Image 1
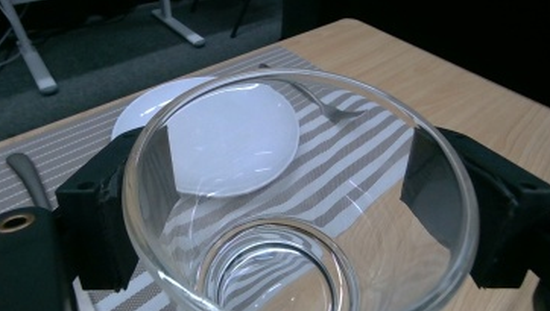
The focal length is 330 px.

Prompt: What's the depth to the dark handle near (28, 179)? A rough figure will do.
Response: About 12 inches

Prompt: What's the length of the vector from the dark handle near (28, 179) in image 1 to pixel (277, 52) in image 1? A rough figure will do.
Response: About 15 inches

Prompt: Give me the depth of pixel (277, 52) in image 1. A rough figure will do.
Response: About 21 inches

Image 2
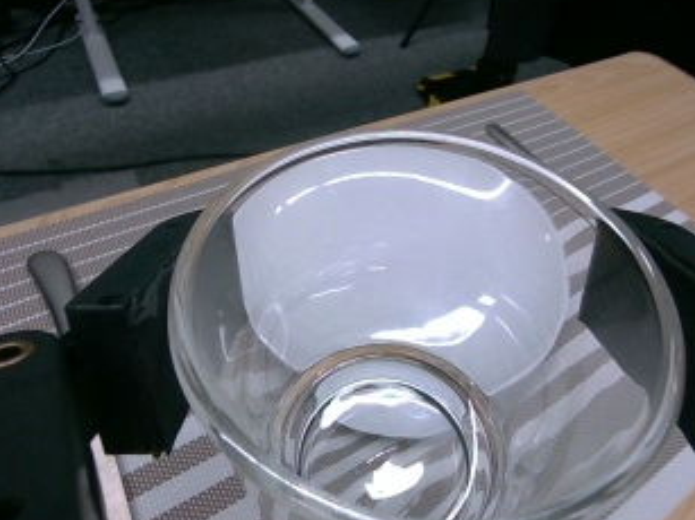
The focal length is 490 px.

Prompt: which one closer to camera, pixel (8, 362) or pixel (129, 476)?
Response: Pixel (8, 362)

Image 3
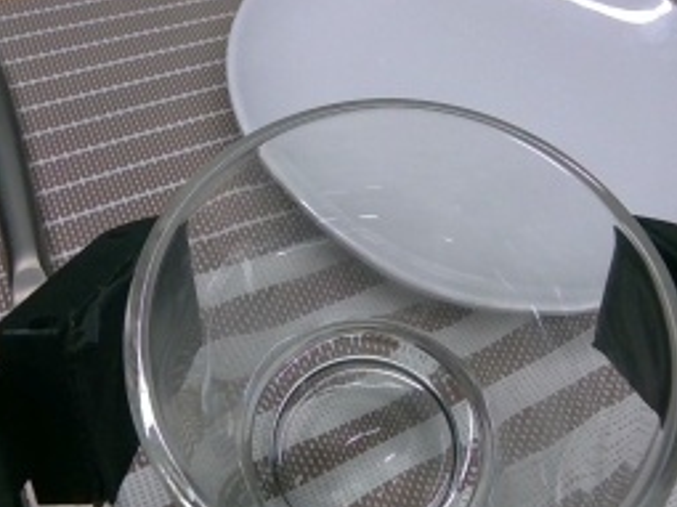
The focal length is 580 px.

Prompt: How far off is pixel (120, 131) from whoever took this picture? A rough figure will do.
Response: About 8 inches

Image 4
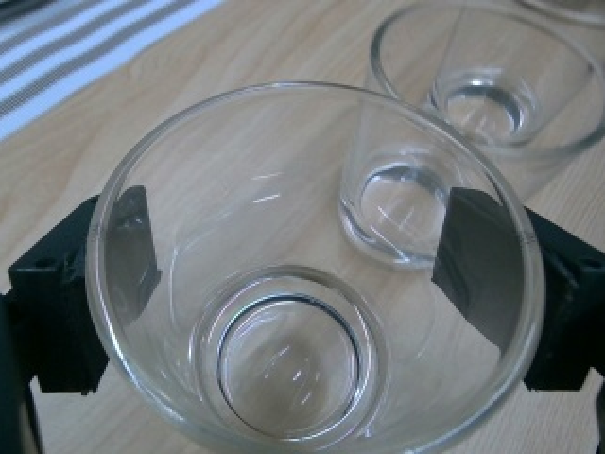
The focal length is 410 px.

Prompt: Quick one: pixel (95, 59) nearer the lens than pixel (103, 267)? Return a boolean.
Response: False

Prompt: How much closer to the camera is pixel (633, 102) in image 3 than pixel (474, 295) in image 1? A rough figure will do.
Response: 2 inches

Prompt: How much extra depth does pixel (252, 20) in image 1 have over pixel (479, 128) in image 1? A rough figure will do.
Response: About 66 inches

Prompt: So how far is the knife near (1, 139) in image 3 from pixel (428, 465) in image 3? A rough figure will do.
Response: About 7 inches

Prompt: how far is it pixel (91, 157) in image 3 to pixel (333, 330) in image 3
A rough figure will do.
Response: About 4 inches

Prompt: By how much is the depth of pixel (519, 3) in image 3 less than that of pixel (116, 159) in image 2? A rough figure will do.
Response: 42 inches

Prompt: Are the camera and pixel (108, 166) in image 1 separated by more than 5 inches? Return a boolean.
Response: False

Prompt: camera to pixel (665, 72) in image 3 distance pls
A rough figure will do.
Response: About 9 inches

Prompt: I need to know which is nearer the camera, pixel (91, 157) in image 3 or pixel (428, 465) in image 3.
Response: Pixel (428, 465) in image 3

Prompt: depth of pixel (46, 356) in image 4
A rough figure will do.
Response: About 3 inches

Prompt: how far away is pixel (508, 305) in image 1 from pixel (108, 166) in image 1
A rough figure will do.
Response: About 13 inches

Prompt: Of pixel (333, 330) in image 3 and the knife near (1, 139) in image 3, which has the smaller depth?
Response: Pixel (333, 330) in image 3

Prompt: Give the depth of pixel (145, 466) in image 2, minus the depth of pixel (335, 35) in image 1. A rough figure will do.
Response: -14 inches

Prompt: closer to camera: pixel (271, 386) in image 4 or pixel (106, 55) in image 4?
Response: Pixel (271, 386) in image 4

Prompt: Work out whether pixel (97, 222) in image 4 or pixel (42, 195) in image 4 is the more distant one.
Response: Pixel (42, 195) in image 4

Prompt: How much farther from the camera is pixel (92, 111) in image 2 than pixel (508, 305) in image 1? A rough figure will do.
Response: 46 inches

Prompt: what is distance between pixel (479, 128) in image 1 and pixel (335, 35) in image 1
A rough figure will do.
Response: About 11 inches

